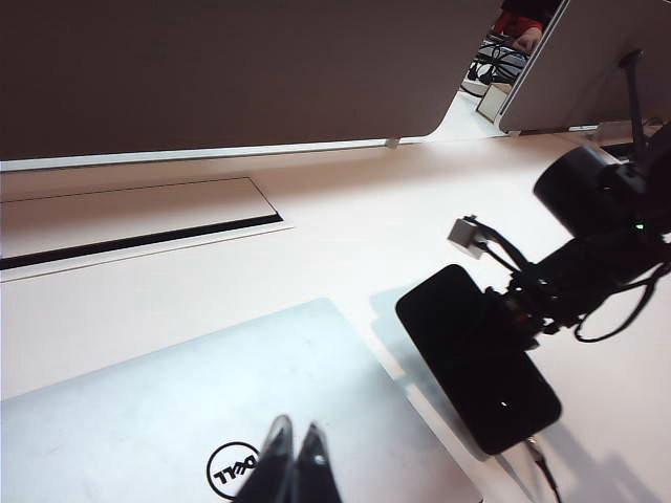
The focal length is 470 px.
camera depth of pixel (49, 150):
50 centimetres
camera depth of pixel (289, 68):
59 centimetres
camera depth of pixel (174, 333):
42 centimetres
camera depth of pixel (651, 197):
35 centimetres
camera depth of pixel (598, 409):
52 centimetres
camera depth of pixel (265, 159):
69 centimetres
